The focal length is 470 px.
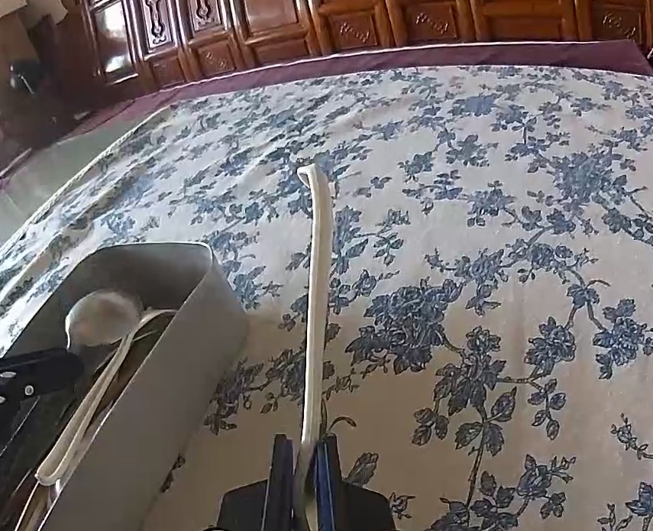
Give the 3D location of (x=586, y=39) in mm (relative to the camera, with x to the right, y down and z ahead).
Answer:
(633, -578, 935)

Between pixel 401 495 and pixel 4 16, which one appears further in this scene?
pixel 4 16

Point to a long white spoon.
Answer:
(316, 295)

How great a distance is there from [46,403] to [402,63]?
3.268 ft

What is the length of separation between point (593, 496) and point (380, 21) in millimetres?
1261

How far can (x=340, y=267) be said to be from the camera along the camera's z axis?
0.298 m

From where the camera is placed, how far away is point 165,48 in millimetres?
1485

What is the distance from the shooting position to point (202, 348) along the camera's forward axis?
230 millimetres

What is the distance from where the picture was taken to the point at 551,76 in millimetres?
489

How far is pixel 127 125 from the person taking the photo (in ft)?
2.585

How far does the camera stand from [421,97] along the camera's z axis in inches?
19.67

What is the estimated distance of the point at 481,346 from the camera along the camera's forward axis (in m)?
0.222

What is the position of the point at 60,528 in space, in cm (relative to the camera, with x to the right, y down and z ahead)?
(-10.5, 10.0, 14.2)

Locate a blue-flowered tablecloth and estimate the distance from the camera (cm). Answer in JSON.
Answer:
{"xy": [574, 318], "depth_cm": 22.0}

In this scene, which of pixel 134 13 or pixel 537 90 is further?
pixel 134 13

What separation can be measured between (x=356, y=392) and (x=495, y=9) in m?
1.143

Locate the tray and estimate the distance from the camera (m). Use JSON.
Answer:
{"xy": [185, 356], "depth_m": 0.218}

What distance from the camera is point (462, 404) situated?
200 millimetres

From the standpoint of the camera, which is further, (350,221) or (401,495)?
(350,221)

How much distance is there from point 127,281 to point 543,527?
0.942ft
